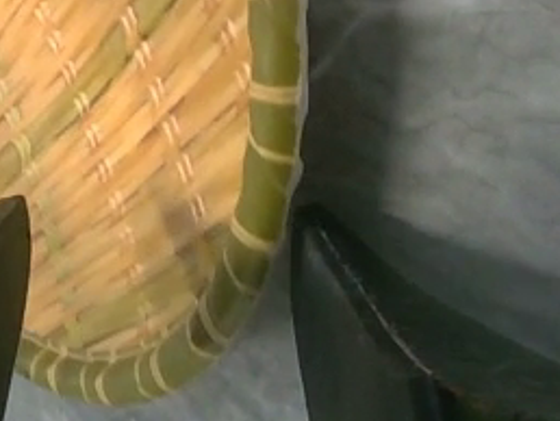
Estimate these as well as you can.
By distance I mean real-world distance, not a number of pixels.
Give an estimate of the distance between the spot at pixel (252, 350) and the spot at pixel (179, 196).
My estimate is 4.0 centimeters.

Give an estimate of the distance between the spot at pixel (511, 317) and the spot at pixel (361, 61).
My estimate is 4.4 centimeters.

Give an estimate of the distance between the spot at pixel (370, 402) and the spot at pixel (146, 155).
My estimate is 8.6 centimeters.

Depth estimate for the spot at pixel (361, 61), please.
I'd say 13.5 centimeters.

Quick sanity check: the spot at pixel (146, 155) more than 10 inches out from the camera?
no

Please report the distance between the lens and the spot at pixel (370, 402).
Its depth is about 8.6 centimeters.

